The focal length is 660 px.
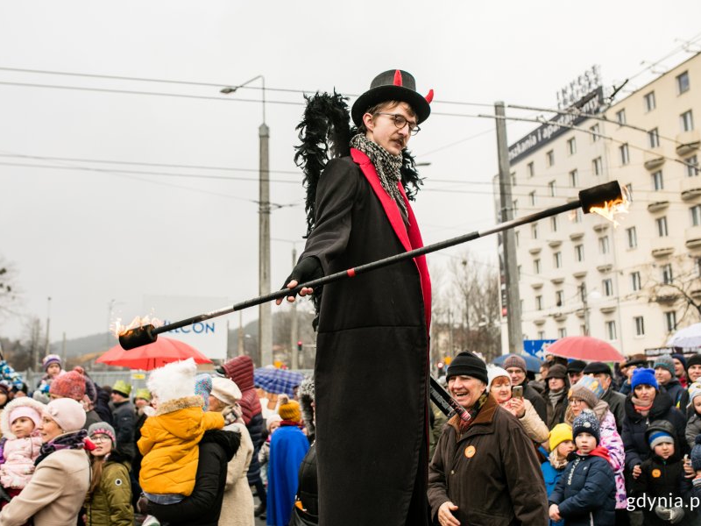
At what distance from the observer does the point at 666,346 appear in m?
15.6

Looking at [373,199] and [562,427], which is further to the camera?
[562,427]

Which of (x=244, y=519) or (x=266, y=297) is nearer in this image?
(x=266, y=297)

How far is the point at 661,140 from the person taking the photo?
42303 mm

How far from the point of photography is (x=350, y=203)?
2.46m

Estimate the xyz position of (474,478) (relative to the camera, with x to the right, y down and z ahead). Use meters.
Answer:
(0.73, 1.27, 3.89)

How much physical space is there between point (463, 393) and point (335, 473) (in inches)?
84.1

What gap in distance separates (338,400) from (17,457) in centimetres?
421

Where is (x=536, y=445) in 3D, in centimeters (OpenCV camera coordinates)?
(183, 179, 649)

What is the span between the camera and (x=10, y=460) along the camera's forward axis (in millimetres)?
5313

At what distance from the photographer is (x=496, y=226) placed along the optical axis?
2115mm

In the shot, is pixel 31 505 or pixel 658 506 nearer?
pixel 31 505

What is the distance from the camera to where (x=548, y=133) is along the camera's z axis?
5261 centimetres

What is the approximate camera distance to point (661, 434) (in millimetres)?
6746

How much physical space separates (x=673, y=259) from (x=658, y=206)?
3.46 metres

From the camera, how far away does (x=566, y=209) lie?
2.00 m

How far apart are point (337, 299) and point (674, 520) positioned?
548 centimetres

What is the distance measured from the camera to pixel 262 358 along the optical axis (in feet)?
53.8

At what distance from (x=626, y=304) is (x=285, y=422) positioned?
43769mm

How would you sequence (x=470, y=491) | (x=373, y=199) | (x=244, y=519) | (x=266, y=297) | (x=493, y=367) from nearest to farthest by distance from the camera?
1. (x=266, y=297)
2. (x=373, y=199)
3. (x=470, y=491)
4. (x=244, y=519)
5. (x=493, y=367)

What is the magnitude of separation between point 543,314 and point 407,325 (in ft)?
180

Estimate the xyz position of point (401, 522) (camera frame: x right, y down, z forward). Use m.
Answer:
(0.17, 0.88, 2.24)

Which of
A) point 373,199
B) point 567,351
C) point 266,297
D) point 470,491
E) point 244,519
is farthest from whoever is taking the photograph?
point 567,351
